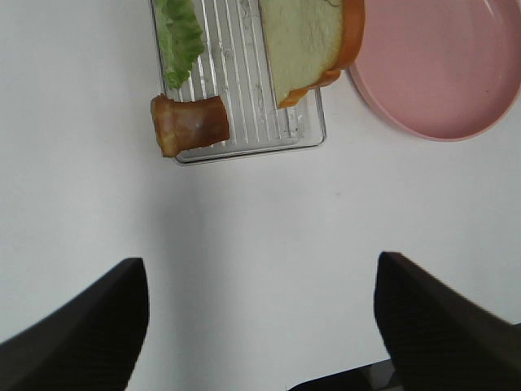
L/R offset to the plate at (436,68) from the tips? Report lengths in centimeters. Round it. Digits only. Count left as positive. -19
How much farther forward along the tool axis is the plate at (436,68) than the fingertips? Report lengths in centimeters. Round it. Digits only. 34
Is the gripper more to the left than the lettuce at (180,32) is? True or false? False
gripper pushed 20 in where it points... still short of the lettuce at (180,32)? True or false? False
